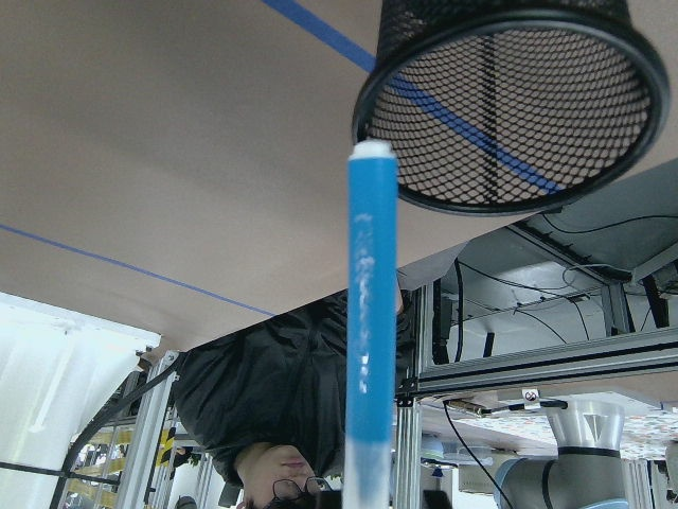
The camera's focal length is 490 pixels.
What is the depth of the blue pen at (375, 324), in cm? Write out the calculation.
Real span ~ 1.3 cm
Edge pixels: (347, 324), (395, 325)
Span in pixels = sqrt((395 - 347)**2 + (325 - 324)**2) = 48 px
Depth = focal length * real span / span in pixels = 490 * 1.3 / 48 = 13.3 cm
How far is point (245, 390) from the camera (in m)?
1.04
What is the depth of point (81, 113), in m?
0.32
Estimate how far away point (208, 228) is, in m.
0.45
